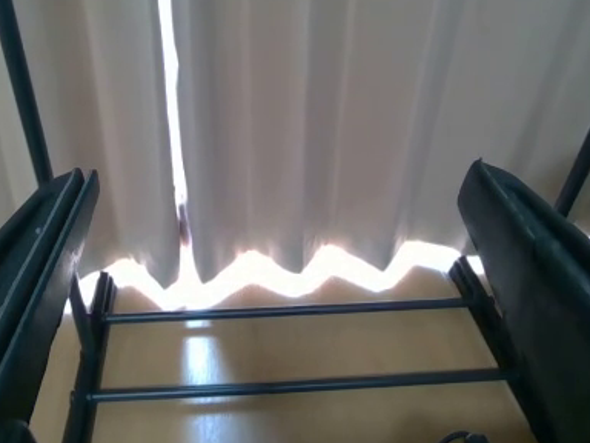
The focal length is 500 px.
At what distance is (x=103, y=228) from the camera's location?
0.967 meters

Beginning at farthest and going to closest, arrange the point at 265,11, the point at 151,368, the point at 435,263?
the point at 435,263 > the point at 151,368 > the point at 265,11

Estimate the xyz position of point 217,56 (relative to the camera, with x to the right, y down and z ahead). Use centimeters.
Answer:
(-12.1, -25.7, 76.3)

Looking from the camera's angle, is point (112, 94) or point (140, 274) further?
point (140, 274)

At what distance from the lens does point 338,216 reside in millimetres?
1033

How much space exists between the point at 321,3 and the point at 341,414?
65.5cm

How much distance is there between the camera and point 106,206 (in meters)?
0.944

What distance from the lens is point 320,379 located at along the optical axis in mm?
908

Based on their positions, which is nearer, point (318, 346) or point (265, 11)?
point (265, 11)

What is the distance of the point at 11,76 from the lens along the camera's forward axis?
0.534m

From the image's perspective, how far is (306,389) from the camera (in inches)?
34.94

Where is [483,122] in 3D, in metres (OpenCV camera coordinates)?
(0.336, -0.180, 0.942)

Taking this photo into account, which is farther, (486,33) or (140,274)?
(140,274)

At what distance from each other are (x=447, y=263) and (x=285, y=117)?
52.3cm

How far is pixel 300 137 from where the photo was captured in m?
0.865

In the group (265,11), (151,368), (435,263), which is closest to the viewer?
(265,11)

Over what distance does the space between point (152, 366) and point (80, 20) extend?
59.9cm

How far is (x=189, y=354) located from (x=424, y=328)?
1.484 feet

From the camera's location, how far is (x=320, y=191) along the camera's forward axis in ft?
3.186

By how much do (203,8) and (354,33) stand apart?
24.2cm

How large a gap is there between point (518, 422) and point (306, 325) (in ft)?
1.264

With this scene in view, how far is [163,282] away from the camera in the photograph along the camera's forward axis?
100.8 cm

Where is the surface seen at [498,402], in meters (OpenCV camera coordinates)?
(0.342, 0.306, 0.904)
